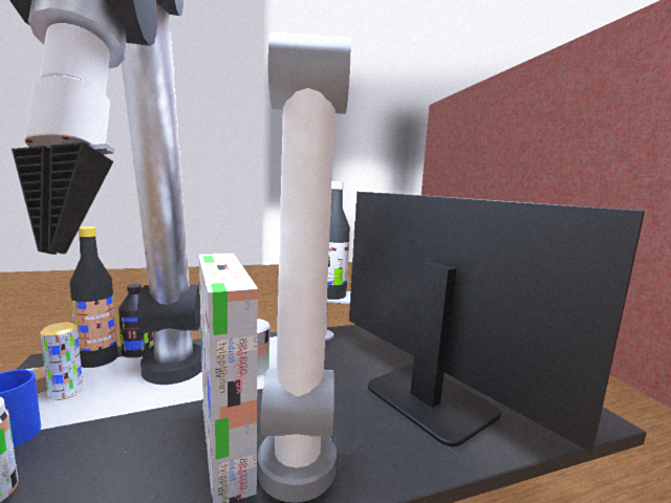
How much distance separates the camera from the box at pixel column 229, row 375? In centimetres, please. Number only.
42.2
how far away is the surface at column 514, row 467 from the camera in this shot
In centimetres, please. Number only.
53.8
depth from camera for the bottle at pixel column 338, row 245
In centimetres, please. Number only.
87.8
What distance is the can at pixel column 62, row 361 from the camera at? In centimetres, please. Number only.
63.0
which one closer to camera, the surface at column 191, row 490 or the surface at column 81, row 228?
surface at column 191, row 490
